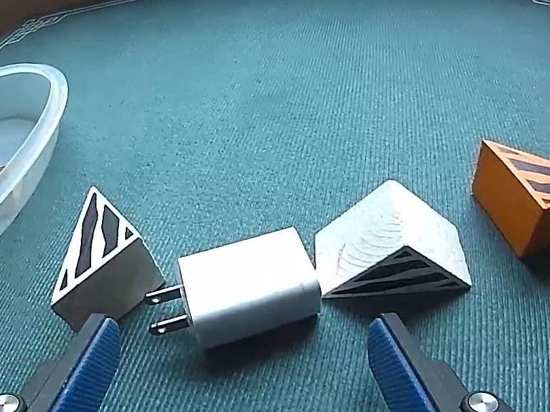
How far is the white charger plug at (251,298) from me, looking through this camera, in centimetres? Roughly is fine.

I'd estimate 12 centimetres.

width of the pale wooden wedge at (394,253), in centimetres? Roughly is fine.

Close to 4 centimetres.

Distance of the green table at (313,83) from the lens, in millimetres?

About 241 millimetres from the camera.

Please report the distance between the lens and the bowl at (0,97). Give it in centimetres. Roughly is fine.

About 28 centimetres from the camera.

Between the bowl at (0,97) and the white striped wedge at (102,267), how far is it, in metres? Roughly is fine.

~0.23 metres

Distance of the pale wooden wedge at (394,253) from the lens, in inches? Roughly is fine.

Its depth is about 5 inches.

